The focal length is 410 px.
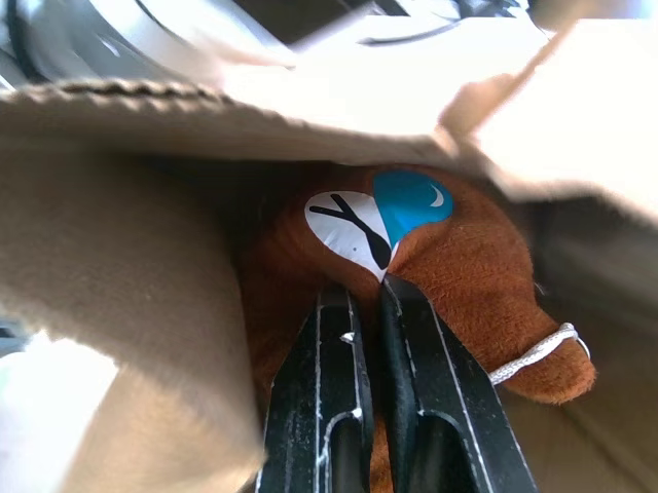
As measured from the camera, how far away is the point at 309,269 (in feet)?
0.310

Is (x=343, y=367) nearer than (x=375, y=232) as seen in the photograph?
Yes

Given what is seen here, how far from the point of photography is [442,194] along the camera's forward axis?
0.110 metres

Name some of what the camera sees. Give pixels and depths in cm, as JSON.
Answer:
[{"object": "orange-brown plush toy", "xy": [464, 247], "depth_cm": 10.1}]

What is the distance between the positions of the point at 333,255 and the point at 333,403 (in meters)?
0.038

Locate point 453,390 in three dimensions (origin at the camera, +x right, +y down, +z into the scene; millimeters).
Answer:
(20, 22, 61)

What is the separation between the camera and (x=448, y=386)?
61 millimetres

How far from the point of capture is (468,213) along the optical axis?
4.26 inches

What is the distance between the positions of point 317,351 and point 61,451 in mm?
100

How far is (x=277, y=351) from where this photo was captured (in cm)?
8.2

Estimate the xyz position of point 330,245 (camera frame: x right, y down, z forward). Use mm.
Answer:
(2, 0, 92)

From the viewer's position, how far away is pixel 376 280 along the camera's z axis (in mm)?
89

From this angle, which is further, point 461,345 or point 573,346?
point 573,346

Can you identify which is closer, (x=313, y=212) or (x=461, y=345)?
(x=461, y=345)

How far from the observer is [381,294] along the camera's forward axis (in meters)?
0.084

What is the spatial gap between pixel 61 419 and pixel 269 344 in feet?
0.265

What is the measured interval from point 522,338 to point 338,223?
50 millimetres

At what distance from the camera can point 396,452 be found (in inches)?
2.57
